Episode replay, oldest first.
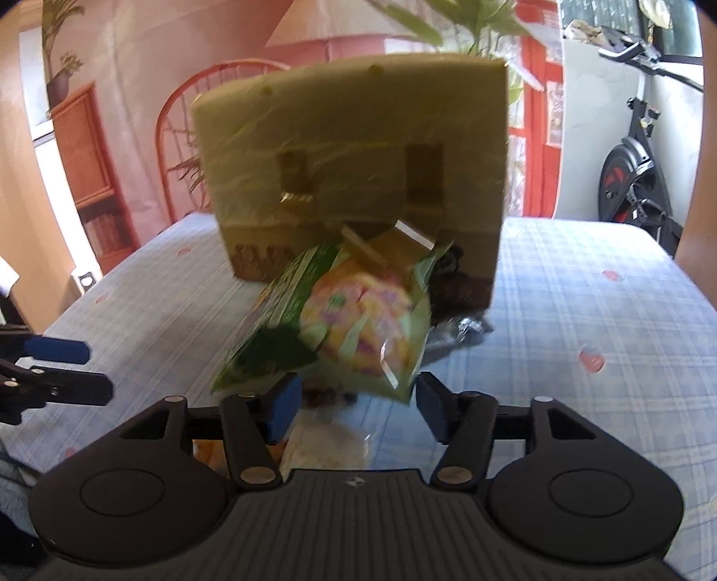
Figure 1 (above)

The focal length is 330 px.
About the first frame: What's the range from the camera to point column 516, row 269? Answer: roughly 13.6 inches
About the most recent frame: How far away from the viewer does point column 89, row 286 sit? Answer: roughly 36.5 inches
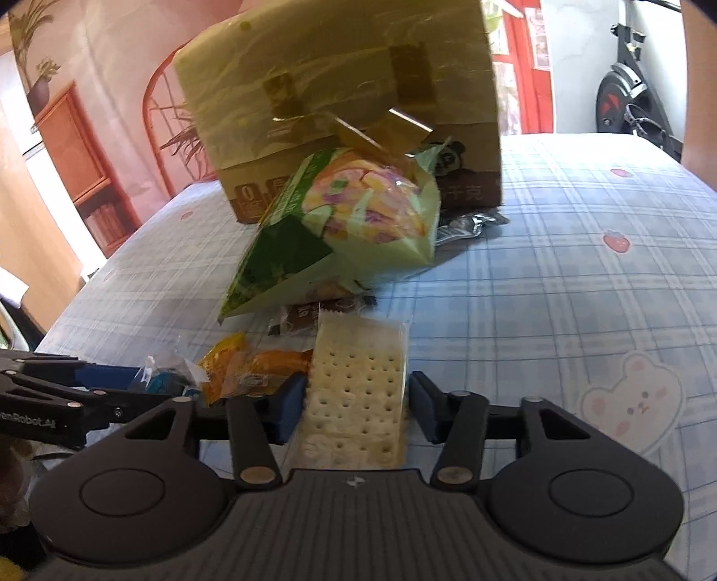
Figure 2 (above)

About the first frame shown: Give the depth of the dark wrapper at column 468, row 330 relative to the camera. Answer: roughly 10.7 inches
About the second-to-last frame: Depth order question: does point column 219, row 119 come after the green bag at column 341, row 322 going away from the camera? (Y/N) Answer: Y
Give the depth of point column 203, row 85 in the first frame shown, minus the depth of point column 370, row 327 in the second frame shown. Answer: 15.0 inches
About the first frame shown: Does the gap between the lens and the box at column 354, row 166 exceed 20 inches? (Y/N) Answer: N
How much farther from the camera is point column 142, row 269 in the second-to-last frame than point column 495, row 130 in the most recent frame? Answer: 9.5 inches
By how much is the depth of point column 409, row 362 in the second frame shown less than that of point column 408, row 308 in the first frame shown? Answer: 1.1 inches
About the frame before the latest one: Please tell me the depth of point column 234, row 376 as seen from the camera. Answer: roughly 8.7 inches
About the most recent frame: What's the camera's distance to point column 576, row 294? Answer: roughly 7.1 inches
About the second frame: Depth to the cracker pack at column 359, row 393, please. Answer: roughly 4.9 inches
